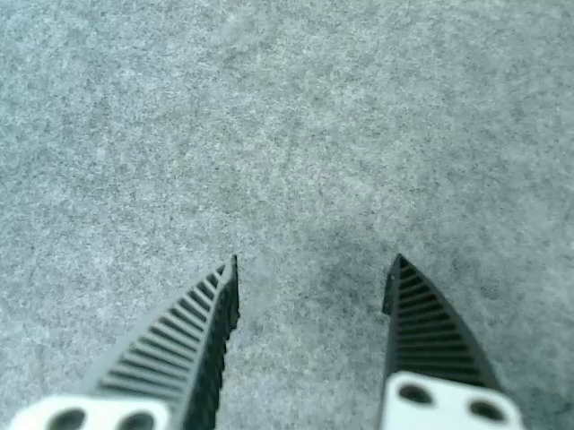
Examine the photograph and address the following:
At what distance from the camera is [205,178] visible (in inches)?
7.87

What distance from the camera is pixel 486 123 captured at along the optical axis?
7.71 inches

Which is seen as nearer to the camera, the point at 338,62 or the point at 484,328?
the point at 484,328

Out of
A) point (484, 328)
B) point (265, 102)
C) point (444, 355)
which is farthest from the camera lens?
point (265, 102)

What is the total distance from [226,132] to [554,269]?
0.17m

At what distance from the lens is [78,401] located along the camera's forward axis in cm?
7.2

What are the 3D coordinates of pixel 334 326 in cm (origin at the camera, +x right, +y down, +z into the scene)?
(2.2, 5.0, 18.4)

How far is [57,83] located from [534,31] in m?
0.25

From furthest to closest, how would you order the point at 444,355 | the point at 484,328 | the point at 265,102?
the point at 265,102 > the point at 484,328 > the point at 444,355

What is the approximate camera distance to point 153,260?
0.19 meters

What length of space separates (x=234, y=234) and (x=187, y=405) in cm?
12.2

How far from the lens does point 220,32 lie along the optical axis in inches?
8.44

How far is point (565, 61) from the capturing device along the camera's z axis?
0.20m

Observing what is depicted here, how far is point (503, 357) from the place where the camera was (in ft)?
0.58

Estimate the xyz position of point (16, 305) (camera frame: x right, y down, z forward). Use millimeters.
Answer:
(-129, 43, 195)

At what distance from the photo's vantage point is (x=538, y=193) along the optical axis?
0.19m

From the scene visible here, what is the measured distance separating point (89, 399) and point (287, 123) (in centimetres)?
15.6

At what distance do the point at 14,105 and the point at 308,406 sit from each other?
21.2cm

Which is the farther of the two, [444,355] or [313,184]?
[313,184]

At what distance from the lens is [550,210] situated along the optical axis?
0.611 ft

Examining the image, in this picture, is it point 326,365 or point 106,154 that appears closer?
point 326,365

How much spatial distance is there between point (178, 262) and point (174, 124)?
0.07 meters

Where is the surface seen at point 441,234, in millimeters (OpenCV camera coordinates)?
(72, 8, 187)
